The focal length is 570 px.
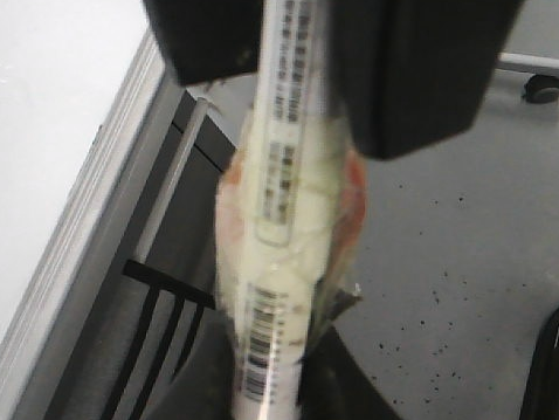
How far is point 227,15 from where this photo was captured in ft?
0.34

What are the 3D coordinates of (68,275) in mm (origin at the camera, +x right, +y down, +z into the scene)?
(-109, 34, 297)

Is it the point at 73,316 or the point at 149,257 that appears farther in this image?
the point at 149,257

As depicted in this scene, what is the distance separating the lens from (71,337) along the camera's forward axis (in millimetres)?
339

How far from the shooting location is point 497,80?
1.14 m

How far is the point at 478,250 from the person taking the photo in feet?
3.41

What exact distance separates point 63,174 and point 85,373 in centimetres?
15.7

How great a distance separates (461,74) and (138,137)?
10.34 inches

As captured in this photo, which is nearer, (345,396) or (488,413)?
(345,396)

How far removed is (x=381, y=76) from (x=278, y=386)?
6.3 cm

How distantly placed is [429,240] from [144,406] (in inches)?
28.95

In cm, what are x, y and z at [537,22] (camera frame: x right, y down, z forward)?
(51.2, -37.2, 116.0)

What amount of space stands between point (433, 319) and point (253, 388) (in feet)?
3.18

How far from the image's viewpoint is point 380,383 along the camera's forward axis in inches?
39.87

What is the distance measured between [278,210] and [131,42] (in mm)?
256

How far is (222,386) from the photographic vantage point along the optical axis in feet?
0.29

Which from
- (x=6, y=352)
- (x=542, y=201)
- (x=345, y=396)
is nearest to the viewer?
(x=345, y=396)

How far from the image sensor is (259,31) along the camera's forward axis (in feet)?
0.36

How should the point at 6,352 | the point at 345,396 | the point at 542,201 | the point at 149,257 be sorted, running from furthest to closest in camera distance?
the point at 542,201, the point at 149,257, the point at 6,352, the point at 345,396

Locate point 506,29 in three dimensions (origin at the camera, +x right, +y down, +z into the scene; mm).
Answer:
(32, -25, 81)

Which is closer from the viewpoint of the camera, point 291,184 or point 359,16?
point 359,16

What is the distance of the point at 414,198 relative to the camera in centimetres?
110.8

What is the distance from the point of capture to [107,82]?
0.31 metres
